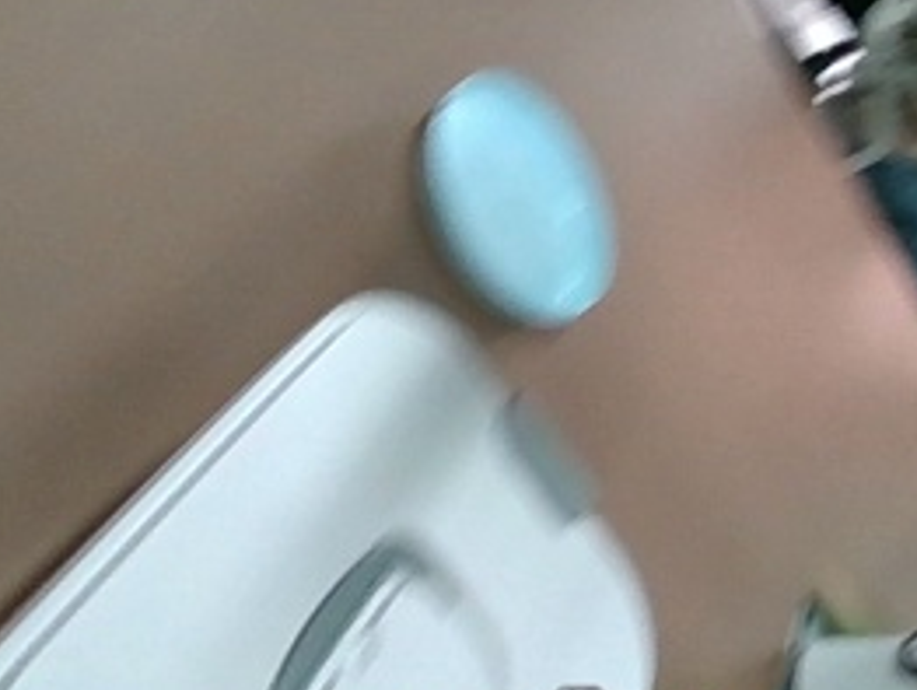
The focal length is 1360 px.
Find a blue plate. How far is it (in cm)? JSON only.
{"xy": [516, 190], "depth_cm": 99.6}
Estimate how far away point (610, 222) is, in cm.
113.6
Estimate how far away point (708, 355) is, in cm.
119.2
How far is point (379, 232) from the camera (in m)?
0.883
